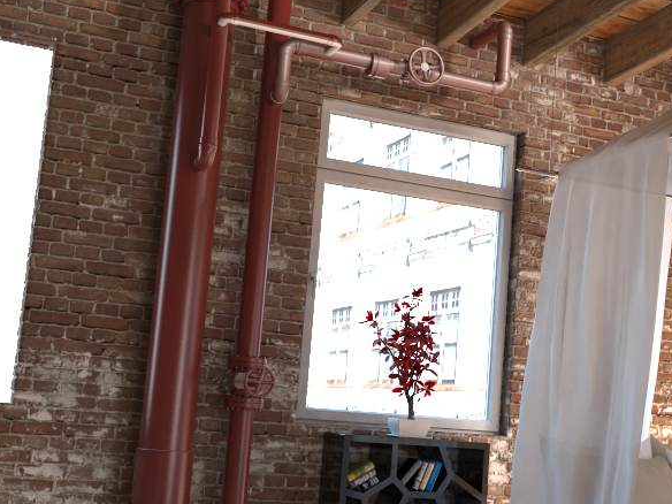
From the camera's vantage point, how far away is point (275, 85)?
16.8 ft

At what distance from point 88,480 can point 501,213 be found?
2.79 meters

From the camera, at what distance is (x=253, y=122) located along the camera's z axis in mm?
5447

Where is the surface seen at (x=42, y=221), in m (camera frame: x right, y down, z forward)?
(-1.42, -0.15, 4.99)

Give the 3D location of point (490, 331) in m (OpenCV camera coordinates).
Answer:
(0.91, 0.47, 5.92)

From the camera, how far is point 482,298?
593 cm

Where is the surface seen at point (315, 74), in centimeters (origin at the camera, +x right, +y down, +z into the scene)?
(-11, -97, 561)

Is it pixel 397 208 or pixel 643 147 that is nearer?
pixel 643 147

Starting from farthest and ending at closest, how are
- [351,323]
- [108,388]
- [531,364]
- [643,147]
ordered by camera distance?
[351,323] → [108,388] → [531,364] → [643,147]

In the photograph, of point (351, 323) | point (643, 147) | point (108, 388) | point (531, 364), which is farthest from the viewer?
point (351, 323)

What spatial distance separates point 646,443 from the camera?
4.59 meters

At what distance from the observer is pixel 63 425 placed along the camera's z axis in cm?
492

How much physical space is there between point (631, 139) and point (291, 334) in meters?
2.11

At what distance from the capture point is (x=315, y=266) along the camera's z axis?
5.56 metres

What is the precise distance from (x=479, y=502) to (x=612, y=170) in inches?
83.0

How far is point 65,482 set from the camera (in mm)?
4893

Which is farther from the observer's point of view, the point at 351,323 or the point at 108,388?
the point at 351,323

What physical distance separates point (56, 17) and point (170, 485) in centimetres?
237

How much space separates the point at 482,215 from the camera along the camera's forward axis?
5.99 meters

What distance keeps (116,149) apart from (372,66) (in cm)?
137

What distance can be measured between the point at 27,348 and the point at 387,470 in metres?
1.89

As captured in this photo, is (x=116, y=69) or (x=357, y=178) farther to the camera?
(x=357, y=178)

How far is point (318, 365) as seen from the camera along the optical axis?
5516mm
